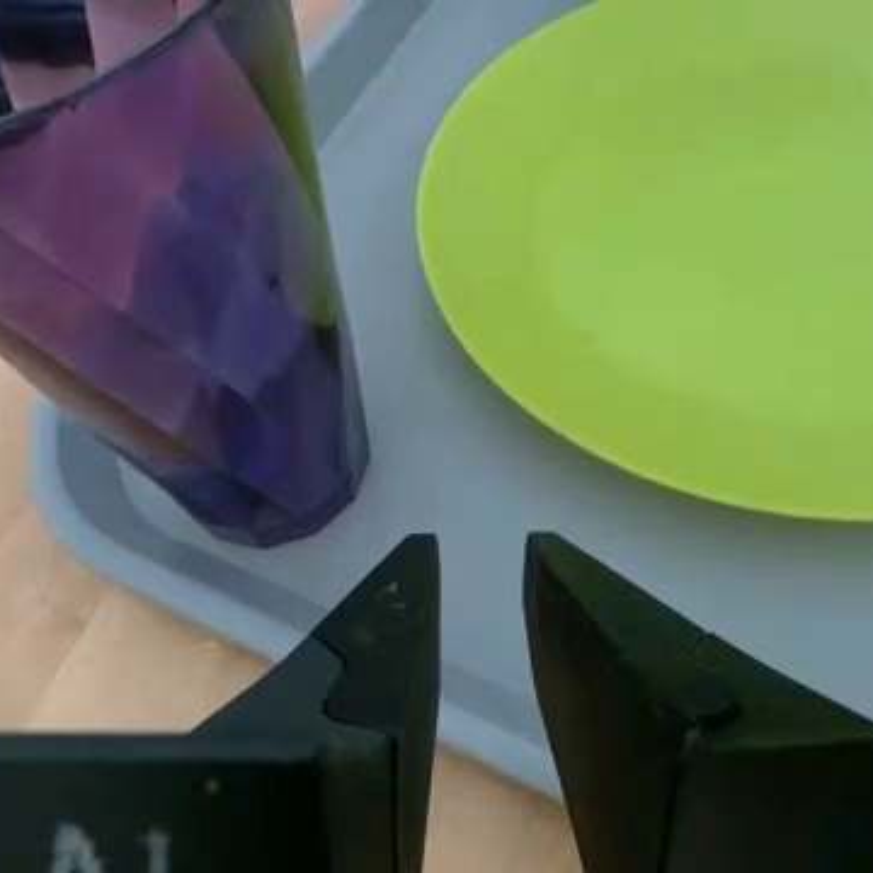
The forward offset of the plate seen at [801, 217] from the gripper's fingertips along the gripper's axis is 181 millimetres.
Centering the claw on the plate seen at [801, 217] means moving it 123 millimetres to the right and 37 millimetres up.
